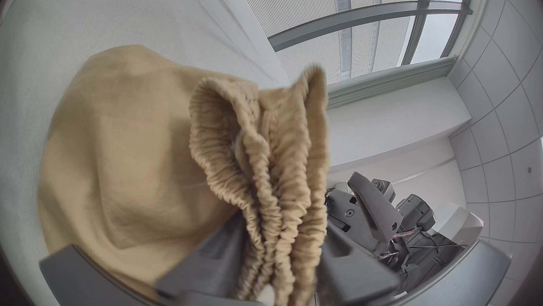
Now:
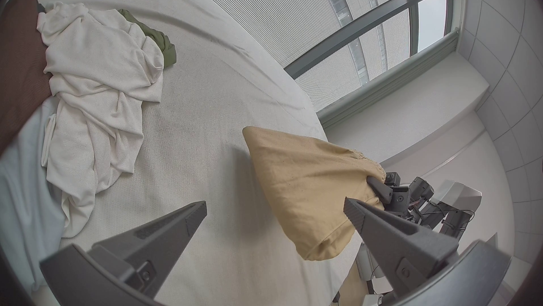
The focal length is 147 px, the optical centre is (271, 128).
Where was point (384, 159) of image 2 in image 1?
[348, 160]
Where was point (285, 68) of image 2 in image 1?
[268, 37]
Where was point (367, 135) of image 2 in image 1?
[335, 132]
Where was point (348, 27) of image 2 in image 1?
[344, 14]
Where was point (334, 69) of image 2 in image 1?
[319, 53]
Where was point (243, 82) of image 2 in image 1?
[192, 4]
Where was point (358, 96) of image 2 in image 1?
[335, 91]
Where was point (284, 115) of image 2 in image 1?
[244, 72]
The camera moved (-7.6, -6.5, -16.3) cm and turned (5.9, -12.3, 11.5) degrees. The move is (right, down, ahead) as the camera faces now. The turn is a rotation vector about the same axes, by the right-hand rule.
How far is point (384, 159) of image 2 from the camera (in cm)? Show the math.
In image 1: (348, 160)
Lens distortion: too large to triangulate
Estimated depth ≈ 158.9 cm
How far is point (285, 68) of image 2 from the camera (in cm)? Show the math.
In image 1: (268, 37)
Lens distortion: too large to triangulate
Estimated depth ≈ 140.8 cm
